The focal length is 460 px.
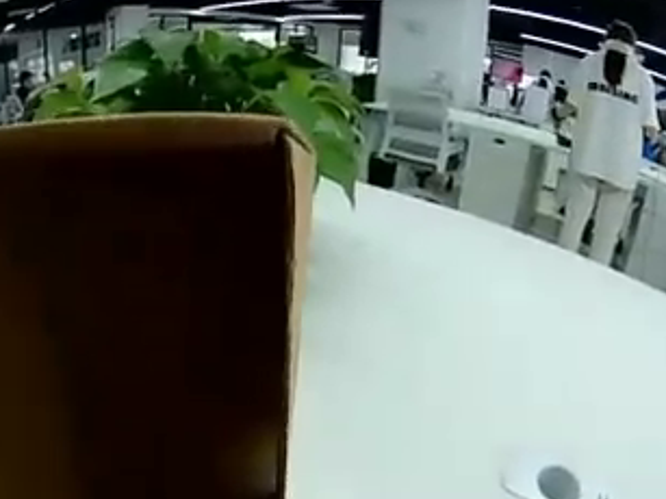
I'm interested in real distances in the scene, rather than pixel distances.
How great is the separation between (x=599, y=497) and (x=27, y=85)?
6.74 meters

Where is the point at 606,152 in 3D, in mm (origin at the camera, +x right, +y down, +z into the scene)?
(1490, -592, 2161)

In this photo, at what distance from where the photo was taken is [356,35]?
576.5 centimetres

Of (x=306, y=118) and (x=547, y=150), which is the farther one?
(x=547, y=150)

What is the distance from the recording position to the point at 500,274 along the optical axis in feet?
2.14

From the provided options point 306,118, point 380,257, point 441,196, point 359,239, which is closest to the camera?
point 306,118

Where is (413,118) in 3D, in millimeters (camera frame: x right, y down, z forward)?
(570, -930, 3104)

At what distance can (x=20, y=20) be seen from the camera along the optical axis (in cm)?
458.6

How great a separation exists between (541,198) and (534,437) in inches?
128.15

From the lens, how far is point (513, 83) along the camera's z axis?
18.040 ft

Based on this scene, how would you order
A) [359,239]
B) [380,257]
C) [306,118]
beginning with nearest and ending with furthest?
[306,118]
[380,257]
[359,239]

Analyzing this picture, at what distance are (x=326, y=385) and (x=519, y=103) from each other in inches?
221.15

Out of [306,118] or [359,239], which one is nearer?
[306,118]

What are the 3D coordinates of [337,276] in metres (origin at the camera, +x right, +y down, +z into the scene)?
(0.006, 0.035, 0.586)

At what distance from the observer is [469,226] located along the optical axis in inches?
33.12

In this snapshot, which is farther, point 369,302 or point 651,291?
point 651,291

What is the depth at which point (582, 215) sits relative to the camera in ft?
7.88

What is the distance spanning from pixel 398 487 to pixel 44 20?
6.88 meters

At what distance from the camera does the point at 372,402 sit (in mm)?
372

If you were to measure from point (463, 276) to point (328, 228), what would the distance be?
23.2 cm

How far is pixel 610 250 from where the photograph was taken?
2393 millimetres

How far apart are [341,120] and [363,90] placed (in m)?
5.16

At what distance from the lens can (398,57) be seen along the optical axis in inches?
207.86
